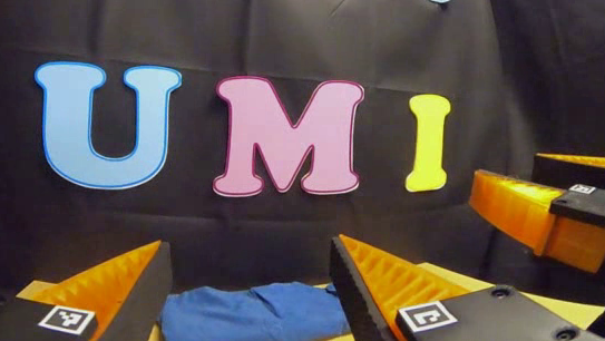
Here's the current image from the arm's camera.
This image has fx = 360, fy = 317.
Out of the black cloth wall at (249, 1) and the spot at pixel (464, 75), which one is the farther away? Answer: The spot at pixel (464, 75).
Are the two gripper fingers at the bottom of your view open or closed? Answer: They are open, with a gap between them.
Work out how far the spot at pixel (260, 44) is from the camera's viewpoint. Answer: 0.726 m.
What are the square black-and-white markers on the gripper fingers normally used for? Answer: They are normally used to let a camera recognise and track the position of the parts they are attached to.
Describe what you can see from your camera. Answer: Large colourful letters are mounted on a black cloth backdrop, with a crumpled blue cloth lying below them. Orange and black gripper fingers with square markers reach in from the bottom, and another orange and black gripper part is at the right.
